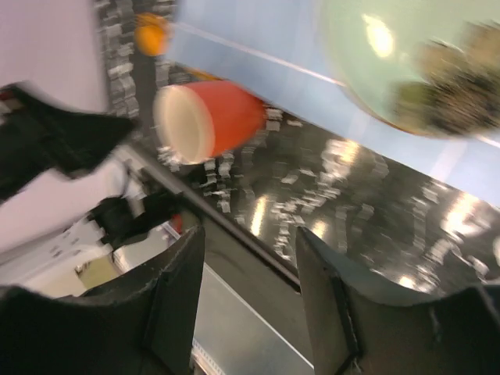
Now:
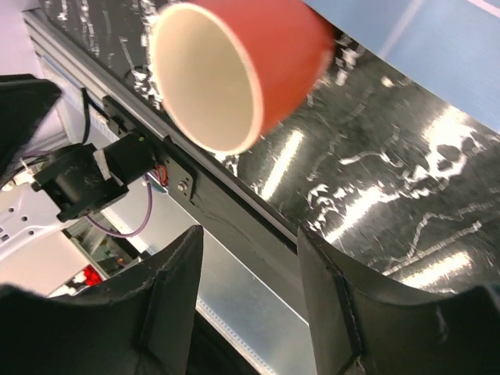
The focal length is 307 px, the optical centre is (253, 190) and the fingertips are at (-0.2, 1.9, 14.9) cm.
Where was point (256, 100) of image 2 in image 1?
[209, 130]
